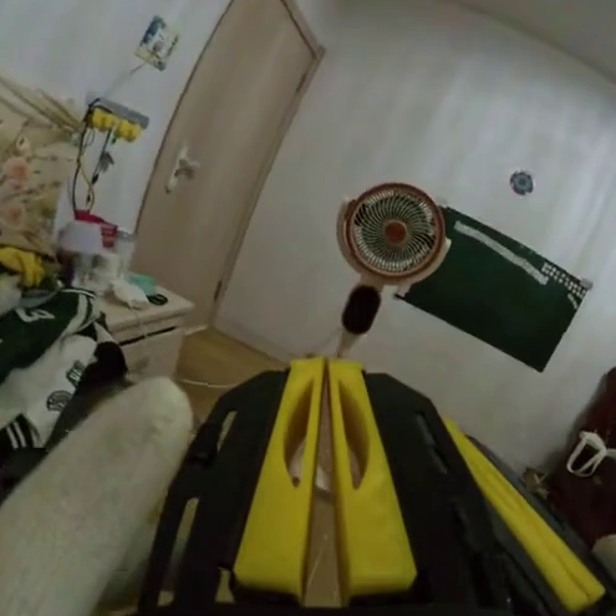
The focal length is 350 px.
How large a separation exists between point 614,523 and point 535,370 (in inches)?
63.51

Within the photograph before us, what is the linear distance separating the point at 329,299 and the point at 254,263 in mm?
879

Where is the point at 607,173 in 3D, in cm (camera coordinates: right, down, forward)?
(279.8, -146.3, 254.3)

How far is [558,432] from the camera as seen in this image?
114.49 inches

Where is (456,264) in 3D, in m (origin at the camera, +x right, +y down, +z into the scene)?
(1.349, -0.438, 3.079)

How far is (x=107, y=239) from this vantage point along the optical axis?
1.733 metres

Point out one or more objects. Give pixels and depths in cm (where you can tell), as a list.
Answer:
- nightstand (146, 325): 169.0 cm
- white sock (52, 548)

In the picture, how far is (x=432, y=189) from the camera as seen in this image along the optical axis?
119.70 inches

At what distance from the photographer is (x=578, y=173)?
2.647 meters

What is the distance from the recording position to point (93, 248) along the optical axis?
1457 mm

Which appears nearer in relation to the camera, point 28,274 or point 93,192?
point 28,274

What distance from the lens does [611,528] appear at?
1668mm

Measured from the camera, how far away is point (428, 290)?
316.9 centimetres

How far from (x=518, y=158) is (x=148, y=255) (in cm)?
326.1

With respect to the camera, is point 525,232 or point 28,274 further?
point 525,232

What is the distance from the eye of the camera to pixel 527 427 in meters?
3.015

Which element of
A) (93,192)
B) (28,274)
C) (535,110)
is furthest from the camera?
(535,110)

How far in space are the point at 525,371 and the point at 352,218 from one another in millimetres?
2584
